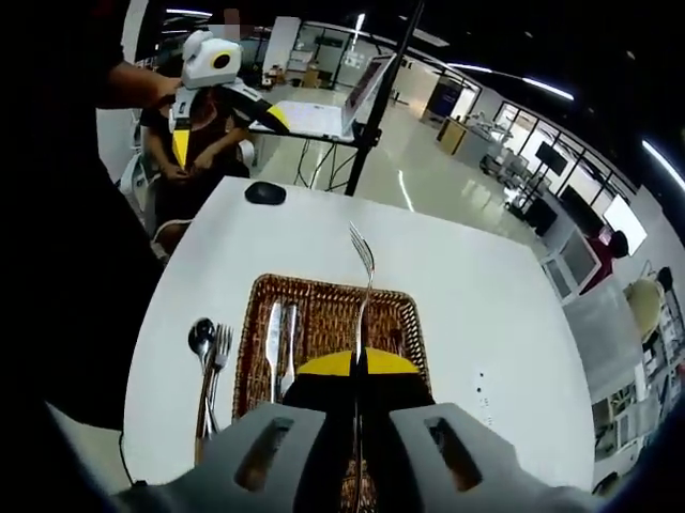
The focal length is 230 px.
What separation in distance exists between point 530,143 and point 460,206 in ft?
11.672

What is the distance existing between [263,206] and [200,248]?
0.181m

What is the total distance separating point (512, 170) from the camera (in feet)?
14.013

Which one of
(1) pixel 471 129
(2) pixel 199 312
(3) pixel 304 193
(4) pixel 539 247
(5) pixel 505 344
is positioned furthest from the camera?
(1) pixel 471 129

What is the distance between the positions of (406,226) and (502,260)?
36.8 cm

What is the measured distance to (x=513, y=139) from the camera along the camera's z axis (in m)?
4.175

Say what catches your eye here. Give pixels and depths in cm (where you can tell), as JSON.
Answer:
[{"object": "wicker basket", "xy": [322, 288], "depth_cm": 34.0}, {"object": "spoon", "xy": [200, 337], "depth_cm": 25.2}, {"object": "fork", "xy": [366, 257]}]

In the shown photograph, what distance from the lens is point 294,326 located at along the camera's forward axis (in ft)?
1.045

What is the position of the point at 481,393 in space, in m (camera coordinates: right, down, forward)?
(0.235, 0.273, 0.311)

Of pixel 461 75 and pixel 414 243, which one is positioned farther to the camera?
pixel 461 75

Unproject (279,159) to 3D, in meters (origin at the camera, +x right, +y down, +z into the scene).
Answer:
(-0.826, -0.972, 2.224)

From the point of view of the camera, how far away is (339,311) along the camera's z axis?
359 mm

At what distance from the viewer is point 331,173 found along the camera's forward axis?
7.741 ft

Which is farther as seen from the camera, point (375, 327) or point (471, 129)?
point (471, 129)

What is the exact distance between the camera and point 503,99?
163.27 inches

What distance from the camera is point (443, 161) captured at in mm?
3954

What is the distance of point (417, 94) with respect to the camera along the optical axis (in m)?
4.993

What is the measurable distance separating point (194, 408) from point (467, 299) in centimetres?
55.7
